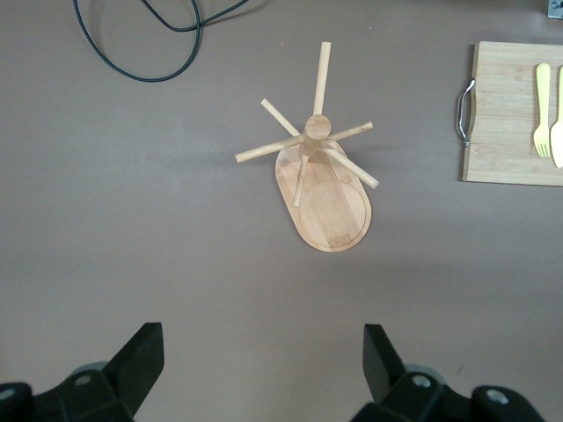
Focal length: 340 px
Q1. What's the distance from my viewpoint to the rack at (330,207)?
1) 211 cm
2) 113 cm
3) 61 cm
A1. 3)

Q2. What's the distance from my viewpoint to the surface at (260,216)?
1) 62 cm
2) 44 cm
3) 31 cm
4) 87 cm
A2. 1)

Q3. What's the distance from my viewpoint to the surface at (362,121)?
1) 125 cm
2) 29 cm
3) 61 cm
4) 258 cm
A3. 3)

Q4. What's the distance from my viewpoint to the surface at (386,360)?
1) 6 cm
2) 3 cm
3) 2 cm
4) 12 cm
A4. 4)

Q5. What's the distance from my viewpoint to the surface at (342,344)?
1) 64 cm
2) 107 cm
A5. 1)

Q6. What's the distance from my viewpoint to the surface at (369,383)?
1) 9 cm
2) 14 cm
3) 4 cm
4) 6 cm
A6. 2)

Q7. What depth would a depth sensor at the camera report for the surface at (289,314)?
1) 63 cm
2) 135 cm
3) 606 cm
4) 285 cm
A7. 1)

